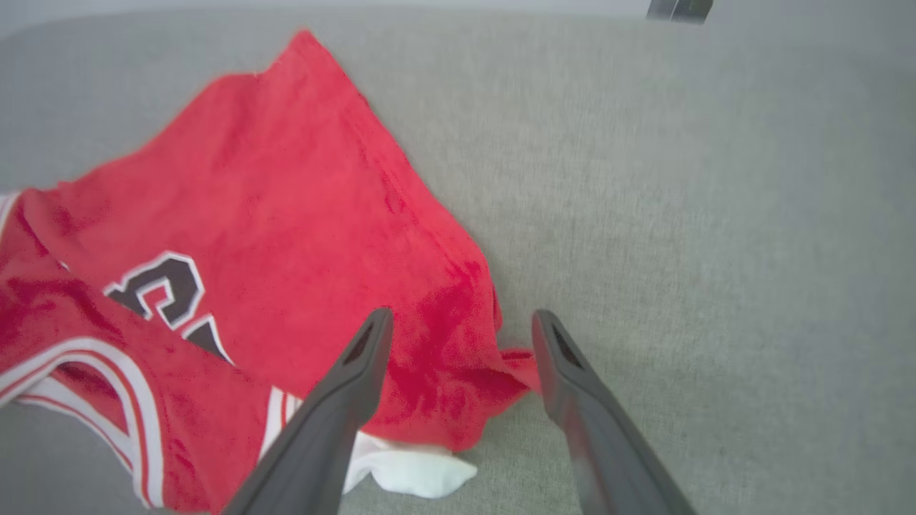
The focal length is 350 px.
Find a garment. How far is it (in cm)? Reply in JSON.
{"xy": [286, 214], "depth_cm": 22.0}
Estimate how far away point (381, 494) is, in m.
0.172
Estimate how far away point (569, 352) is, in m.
0.088
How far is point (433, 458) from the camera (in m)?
0.156
